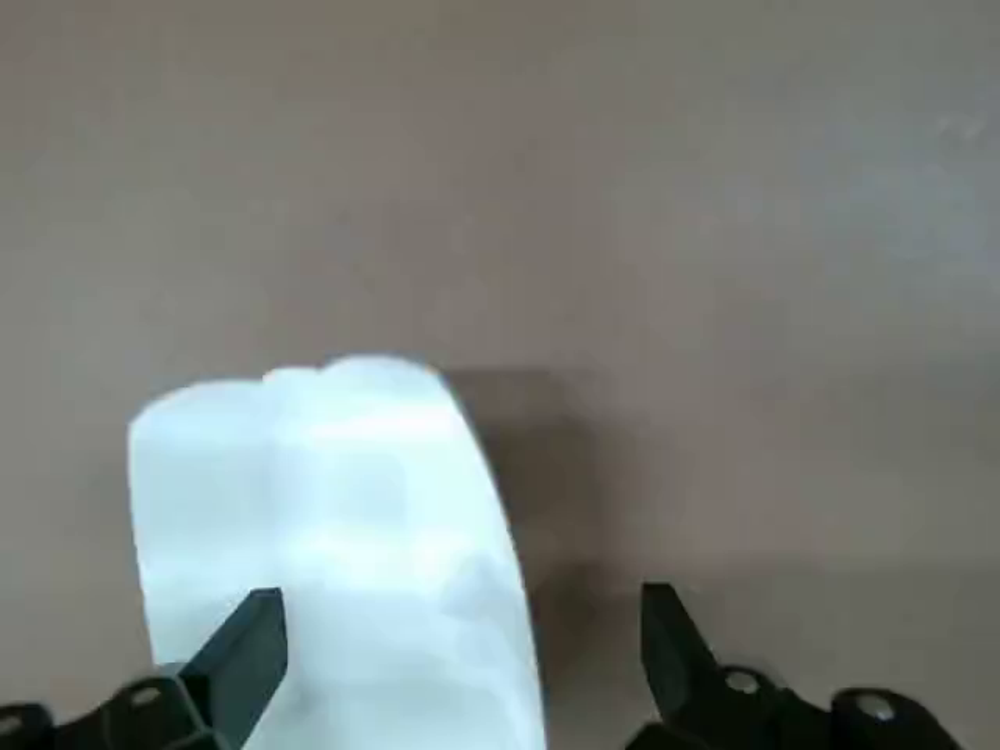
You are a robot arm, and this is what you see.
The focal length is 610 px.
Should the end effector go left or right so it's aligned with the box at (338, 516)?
My answer: left.
